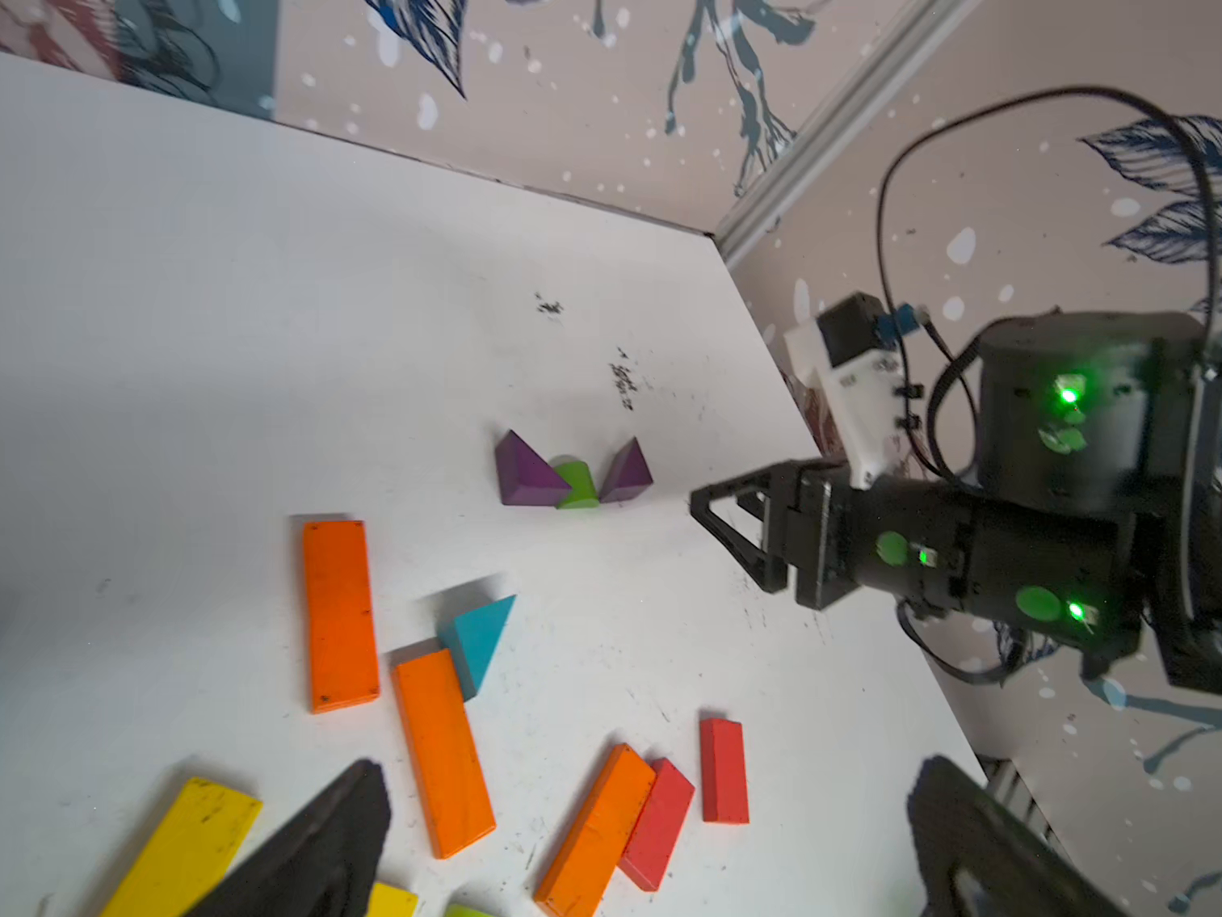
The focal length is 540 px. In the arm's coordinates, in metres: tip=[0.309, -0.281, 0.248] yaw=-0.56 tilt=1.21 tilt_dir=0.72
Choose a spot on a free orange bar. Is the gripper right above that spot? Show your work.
Free orange bar: at (341, 618)
Spot straight below the gripper: (339, 859)
Gap right in the picture ≈ -0.032 m
Gap up in the picture ≈ 0.094 m
Picture right, in the arm's axes = (cos(yaw), sin(yaw)) = (cos(-0.56), sin(-0.56)) = (0.847, -0.531)
Picture up, in the arm's axes = (-sin(yaw), cos(yaw)) = (0.531, 0.847)
Move = gap right × picture right + gap up × picture up = -0.032 × (0.847, -0.531) + 0.094 × (0.531, 0.847) = (0.023, 0.097) m
New position = tip + move = (0.309, -0.281) + (0.023, 0.097) = (0.332, -0.184) m
Distance to move = √(0.023² + 0.097²) = 0.100 m
Lined up (within 0.02 m)? 0.100 ≥ 0.02, so no
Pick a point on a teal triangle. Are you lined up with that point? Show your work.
Teal triangle: at (480, 637)
Spot straight below the gripper: (339, 859)
Gap right in the picture ≈ 0.036 m
Gap up in the picture ≈ 0.095 m
Picture right, in the arm's axes = (cos(yaw), sin(yaw)) = (cos(-0.56), sin(-0.56)) = (0.847, -0.531)
Picture up, in the arm's axes = (-sin(yaw), cos(yaw)) = (0.531, 0.847)
Move = gap right × picture right + gap up × picture up = 0.036 × (0.847, -0.531) + 0.095 × (0.531, 0.847) = (0.081, 0.061) m
New position = tip + move = (0.309, -0.281) + (0.081, 0.061) = (0.390, -0.220) m
Distance to move = √(0.081² + 0.061²) = 0.101 m
Lined up (within 0.02 m)? 0.101 ≥ 0.02, so no
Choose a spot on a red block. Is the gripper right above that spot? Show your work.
Red block: at (657, 824)
Spot straight below the gripper: (339, 859)
Gap right in the picture ≈ 0.170 m
Gap up in the picture ≈ 0.020 m
Picture right, in the arm's axes = (cos(yaw), sin(yaw)) = (cos(-0.56), sin(-0.56)) = (0.847, -0.531)
Picture up, in the arm's axes = (-sin(yaw), cos(yaw)) = (0.531, 0.847)
Move = gap right × picture right + gap up × picture up = 0.170 × (0.847, -0.531) + 0.020 × (0.531, 0.847) = (0.155, -0.073) m
New position = tip + move = (0.309, -0.281) + (0.155, -0.073) = (0.464, -0.354) m
Distance to move = √(0.155² + (-0.073)²) = 0.171 m
Lined up (within 0.02 m)? 0.171 ≥ 0.02, so no
